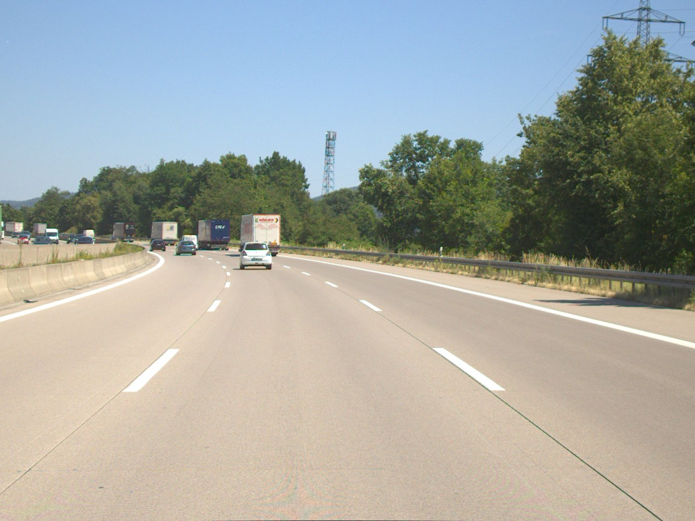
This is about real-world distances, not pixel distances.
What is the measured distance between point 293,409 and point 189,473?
13.3 ft

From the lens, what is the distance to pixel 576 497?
903cm

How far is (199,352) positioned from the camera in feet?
67.1

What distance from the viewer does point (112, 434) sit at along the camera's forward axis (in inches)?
465

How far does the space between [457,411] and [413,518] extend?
5298 millimetres

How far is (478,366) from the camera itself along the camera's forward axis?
18175 millimetres

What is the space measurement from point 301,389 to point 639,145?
41.6 m

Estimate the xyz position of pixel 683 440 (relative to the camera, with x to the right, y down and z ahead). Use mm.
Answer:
(2612, 1394, 11613)

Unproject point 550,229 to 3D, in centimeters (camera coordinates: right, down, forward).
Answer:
(1038, -156, 7635)

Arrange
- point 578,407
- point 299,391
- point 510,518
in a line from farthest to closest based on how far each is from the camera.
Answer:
point 299,391 → point 578,407 → point 510,518

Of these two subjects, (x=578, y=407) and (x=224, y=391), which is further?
(x=224, y=391)

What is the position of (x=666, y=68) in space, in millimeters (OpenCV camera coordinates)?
(13650, -8169, 63896)

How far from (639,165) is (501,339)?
109ft

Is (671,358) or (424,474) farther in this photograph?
(671,358)

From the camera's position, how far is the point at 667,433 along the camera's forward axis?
12.0 metres

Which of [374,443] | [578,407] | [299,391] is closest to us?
[374,443]

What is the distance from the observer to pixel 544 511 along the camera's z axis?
8.52 metres

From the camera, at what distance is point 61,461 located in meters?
10.3

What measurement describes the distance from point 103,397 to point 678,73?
5325 cm

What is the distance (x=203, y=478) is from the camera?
965 cm

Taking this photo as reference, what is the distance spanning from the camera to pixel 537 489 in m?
9.25

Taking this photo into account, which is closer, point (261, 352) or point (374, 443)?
point (374, 443)

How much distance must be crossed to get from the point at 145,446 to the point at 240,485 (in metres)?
2.13
